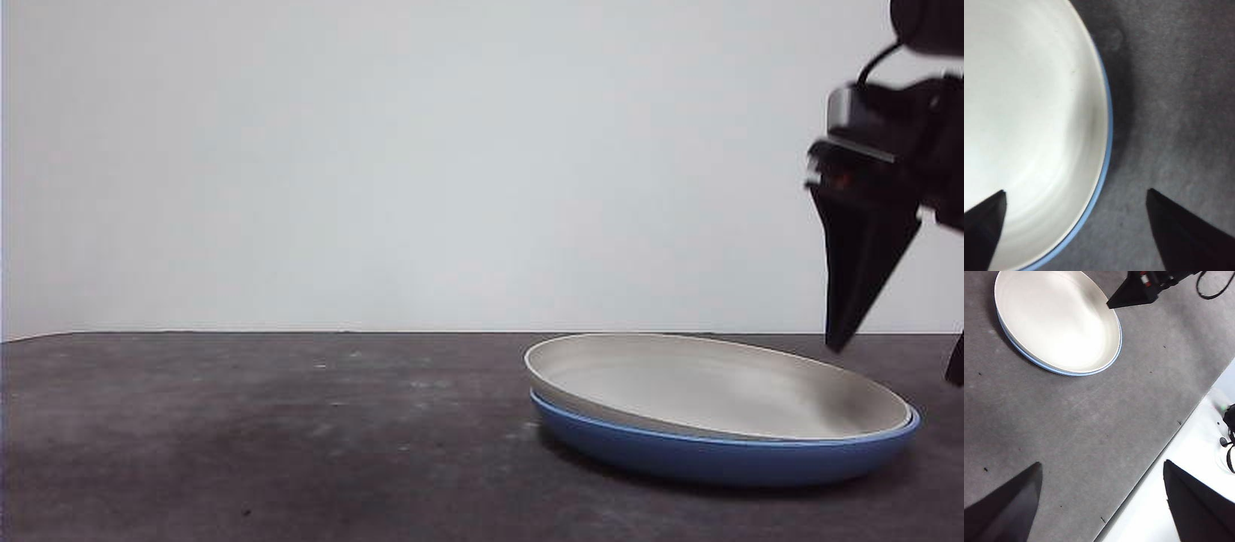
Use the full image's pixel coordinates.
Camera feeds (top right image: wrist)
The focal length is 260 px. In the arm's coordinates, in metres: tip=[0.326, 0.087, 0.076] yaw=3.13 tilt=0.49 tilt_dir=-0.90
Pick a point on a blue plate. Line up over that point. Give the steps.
Blue plate: pixel (1105, 137)
Spot straight below the gripper: (1090, 188)
Error right in the image ≈ 0.009 m
Error up in the image ≈ 0.030 m
Image right, in the arm's axes = (cos(yaw), sin(yaw)) = (cos(3.13), sin(3.13)) = (-1.000, 0.012)
Image up, in the arm's axes = (-sin(yaw), cos(yaw)) = (-0.012, -1.000)
Move = error right × image right + error up × image up = 0.009 × (-1.000, 0.012) + 0.030 × (-0.012, -1.000) = (-0.009, -0.030) m
New position = tip + move = (0.326, 0.087) + (-0.009, -0.030) = (0.317, 0.057) m
Distance to move = √((-0.009)² + (-0.030)²) = 0.031 m
Lined up already (within 0.02 m)? 0.031 ≥ 0.02, so no
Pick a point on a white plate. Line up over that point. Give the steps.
White plate: pixel (985, 113)
Spot straight below the gripper: (1090, 188)
Error right in the image ≈ -0.085 m
Error up in the image ≈ 0.046 m
Image right, in the arm's axes = (cos(yaw), sin(yaw)) = (cos(3.13), sin(3.13)) = (-1.000, 0.012)
Image up, in the arm's axes = (-sin(yaw), cos(yaw)) = (-0.012, -1.000)
Move = error right × image right + error up × image up = -0.085 × (-1.000, 0.012) + 0.046 × (-0.012, -1.000) = (0.084, -0.047) m
New position = tip + move = (0.326, 0.087) + (0.084, -0.047) = (0.410, 0.040) m
Distance to move = √(0.084² + (-0.047)²) = 0.096 m
Lined up already (within 0.02 m)? 0.096 ≥ 0.02, so no
